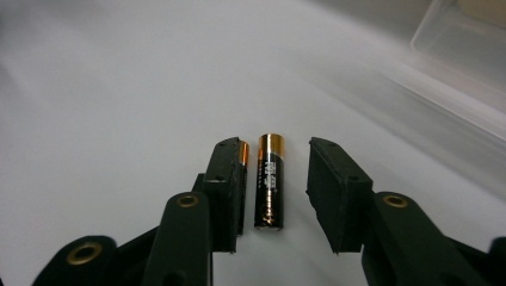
Length of the battery? Round it. Write numbers in words.
Five centimetres
